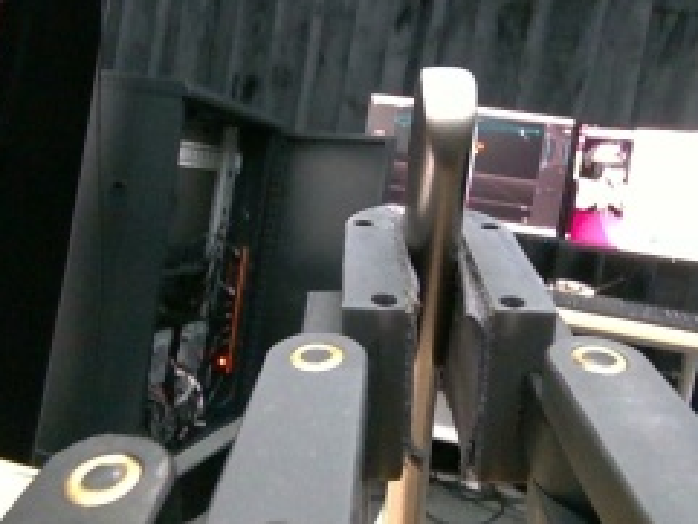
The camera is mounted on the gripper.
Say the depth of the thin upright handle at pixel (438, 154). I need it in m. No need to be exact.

0.1 metres

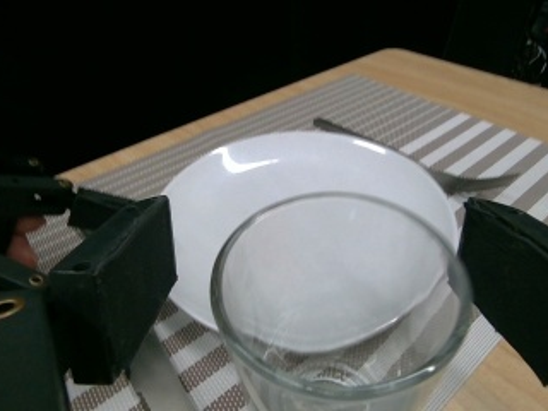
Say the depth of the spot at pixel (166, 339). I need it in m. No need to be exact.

0.2 metres

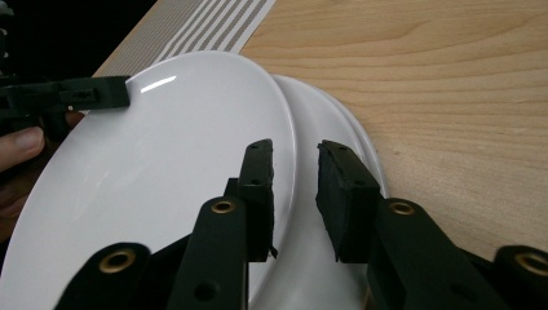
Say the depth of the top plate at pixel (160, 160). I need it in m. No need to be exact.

0.2 metres

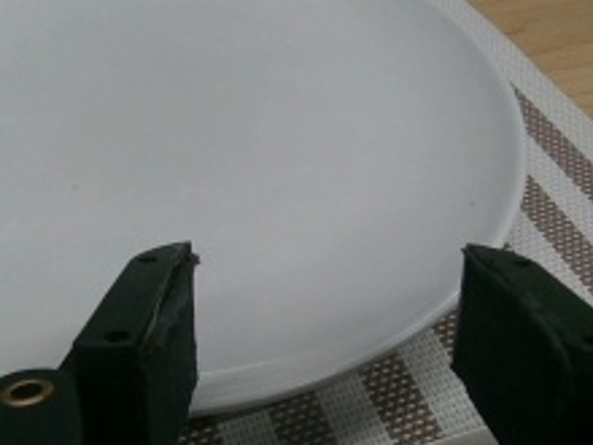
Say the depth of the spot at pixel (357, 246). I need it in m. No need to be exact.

0.2 metres

